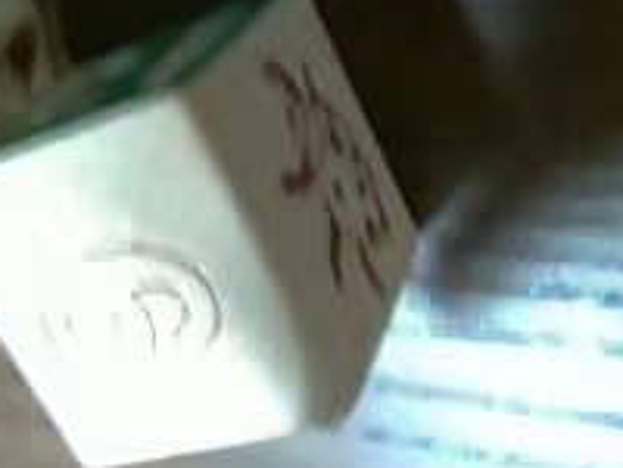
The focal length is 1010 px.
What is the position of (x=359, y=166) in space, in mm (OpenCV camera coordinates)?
(5, -6, 97)

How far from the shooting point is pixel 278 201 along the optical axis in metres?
0.083

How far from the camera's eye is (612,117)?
3.68 inches

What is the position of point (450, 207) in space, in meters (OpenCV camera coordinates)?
(0.014, -0.003, 0.103)

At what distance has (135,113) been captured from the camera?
7.6 centimetres

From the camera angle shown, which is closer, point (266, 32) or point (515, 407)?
point (266, 32)

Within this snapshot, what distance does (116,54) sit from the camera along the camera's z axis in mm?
102

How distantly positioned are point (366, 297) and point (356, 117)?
0.71 inches

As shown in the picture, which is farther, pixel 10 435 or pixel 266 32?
pixel 10 435

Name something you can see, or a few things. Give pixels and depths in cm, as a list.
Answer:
- green-edged white cube (175, 273): 8.0 cm

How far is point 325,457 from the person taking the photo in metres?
0.126

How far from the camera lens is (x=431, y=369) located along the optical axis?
0.114 metres

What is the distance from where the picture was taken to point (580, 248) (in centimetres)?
10.1

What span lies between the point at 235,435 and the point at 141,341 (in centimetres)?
1.2

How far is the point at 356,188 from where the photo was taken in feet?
0.315

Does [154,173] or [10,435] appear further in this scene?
[10,435]
